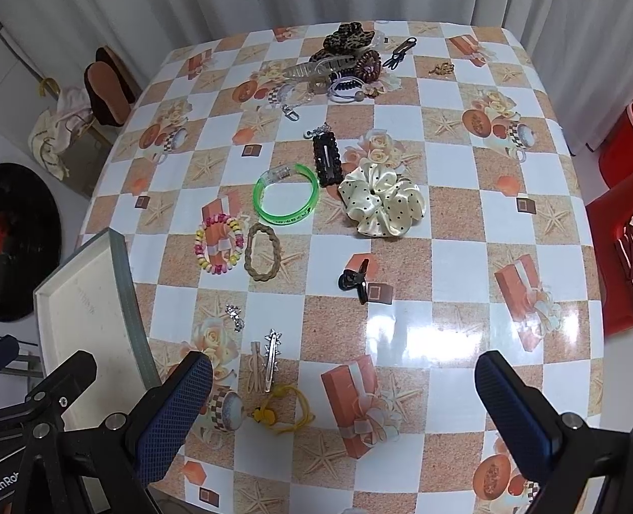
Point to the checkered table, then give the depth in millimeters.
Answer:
(451, 225), 313 millimeters

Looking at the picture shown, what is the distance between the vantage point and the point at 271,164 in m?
0.378

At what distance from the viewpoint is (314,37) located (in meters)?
0.469

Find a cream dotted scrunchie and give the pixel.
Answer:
(382, 198)

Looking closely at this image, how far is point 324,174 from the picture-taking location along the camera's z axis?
1.151 feet

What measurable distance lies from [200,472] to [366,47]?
0.603 meters

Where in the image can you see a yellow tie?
(279, 414)

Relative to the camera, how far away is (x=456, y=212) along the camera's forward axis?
0.316 m

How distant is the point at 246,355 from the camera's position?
0.307m

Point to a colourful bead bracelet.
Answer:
(219, 244)

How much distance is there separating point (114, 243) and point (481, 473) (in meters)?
0.506

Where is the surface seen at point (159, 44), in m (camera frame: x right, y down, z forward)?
(-0.483, -0.633, 0.680)

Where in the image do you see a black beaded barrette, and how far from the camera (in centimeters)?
(325, 158), 35.6 centimeters

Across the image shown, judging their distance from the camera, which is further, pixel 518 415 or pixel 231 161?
pixel 231 161

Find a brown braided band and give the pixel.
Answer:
(261, 251)

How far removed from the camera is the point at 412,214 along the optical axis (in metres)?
0.294

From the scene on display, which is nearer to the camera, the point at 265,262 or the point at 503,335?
the point at 503,335

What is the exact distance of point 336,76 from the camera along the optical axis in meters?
0.398

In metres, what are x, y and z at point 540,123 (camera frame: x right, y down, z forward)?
(0.311, -0.195, 0.327)

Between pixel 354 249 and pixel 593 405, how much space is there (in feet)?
1.087

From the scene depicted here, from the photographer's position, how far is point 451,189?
32.6cm

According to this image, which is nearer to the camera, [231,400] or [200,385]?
[200,385]

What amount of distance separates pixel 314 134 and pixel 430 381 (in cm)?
32.2
